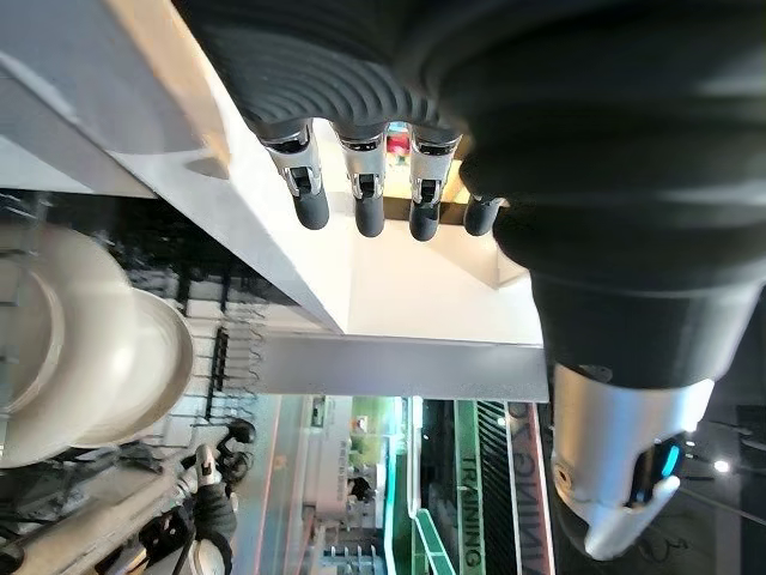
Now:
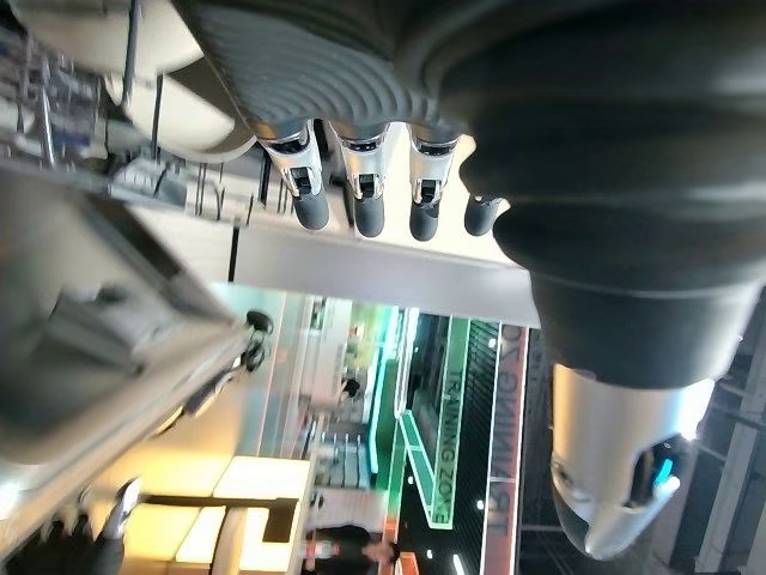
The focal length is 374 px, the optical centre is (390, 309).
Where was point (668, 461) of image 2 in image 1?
on the gripper
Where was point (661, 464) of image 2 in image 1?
on the gripper
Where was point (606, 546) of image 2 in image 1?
on the gripper
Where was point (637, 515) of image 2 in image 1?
on the gripper
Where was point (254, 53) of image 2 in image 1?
on the gripper
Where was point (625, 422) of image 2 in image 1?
on the gripper
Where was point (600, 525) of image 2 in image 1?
on the gripper
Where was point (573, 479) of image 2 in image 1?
on the gripper
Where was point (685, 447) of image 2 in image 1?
on the gripper
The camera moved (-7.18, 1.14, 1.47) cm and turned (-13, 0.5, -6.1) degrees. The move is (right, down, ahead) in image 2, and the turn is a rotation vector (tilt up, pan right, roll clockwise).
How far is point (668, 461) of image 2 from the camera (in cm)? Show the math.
Same point in image 1: it moves with the camera, so can't triangulate
Estimated depth ≈ 7.3 cm
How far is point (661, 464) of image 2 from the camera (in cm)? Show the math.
Same point in image 1: it moves with the camera, so can't triangulate
Estimated depth ≈ 7.3 cm
